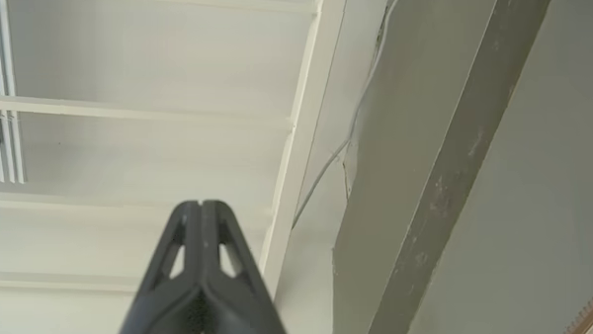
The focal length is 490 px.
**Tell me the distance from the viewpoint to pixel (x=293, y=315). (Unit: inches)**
42.0 in.

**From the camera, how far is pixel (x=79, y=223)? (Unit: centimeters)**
97.9 cm.

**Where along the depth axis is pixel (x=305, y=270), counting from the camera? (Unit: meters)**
1.111 m.

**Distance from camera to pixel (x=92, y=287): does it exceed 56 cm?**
Yes.

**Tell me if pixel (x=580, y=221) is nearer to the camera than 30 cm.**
No.

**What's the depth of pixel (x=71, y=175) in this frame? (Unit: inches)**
39.5 in.

